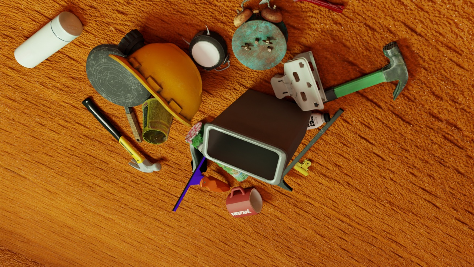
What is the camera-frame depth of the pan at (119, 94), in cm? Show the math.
Edges: (87, 57), (141, 139)
Real size across the view ≈ 29.3 cm
Size in the image = √((141 - 87)² + (139 - 57)²) = 98 px
Focal length ≈ 340 px
Distance = focal length × real size / size in the image = 340 × 29.3 / 98 = 101.7 cm
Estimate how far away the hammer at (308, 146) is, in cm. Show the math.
Edges: (340, 108), (287, 190)
Real size across the view ≈ 27.5 cm
Size in the image = √((340 - 287)² + (190 - 108)²) = 98 px
Distance = focal length × real size / size in the image = 340 × 27.5 / 98 = 95.4 cm
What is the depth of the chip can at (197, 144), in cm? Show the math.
Edges: (193, 126), (241, 181)
Real size across the view ≈ 22.2 cm
Size in the image = √((241 - 193)² + (181 - 126)²) = 73 px
Distance = focal length × real size / size in the image = 340 × 22.2 / 73 = 103.4 cm
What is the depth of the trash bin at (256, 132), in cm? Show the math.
Edges: (205, 124), (291, 159)
Real size across the view ≈ 22.0 cm
Size in the image = √((291 - 205)² + (159 - 124)²) = 93 px
Distance = focal length × real size / size in the image = 340 × 22.0 / 93 = 80.4 cm
